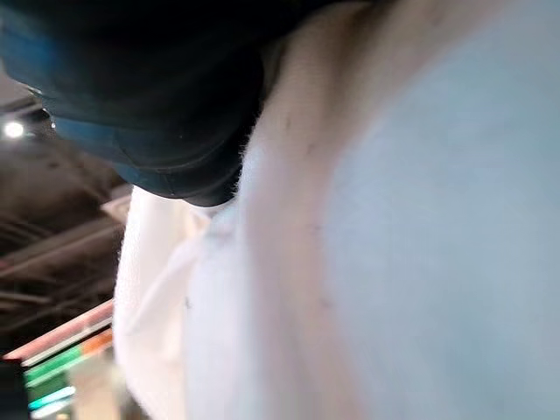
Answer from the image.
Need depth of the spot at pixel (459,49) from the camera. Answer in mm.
Approx. 46 mm
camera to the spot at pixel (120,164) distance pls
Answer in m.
Approx. 0.073 m
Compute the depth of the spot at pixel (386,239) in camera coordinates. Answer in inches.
Approx. 2.0 in
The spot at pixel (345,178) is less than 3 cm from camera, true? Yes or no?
No
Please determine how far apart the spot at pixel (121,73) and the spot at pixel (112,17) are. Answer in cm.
Approx. 0.9 cm
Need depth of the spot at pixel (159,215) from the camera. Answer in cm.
Approx. 10.3 cm
